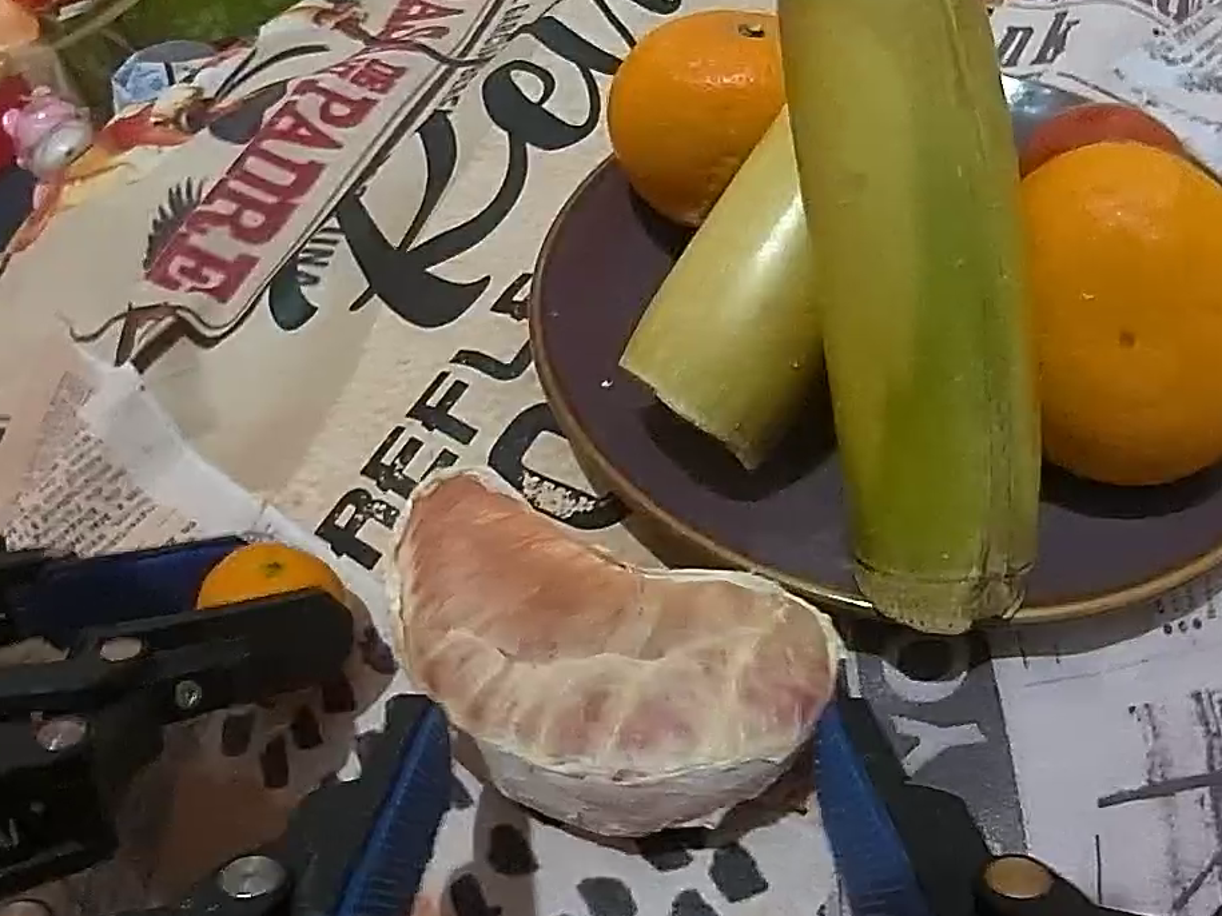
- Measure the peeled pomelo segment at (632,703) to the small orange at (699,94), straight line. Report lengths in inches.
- 5.5 inches
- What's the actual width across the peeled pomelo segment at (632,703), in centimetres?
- 4.3 centimetres
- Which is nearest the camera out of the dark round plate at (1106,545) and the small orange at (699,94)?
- the dark round plate
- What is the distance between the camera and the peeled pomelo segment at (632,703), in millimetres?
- 118 millimetres
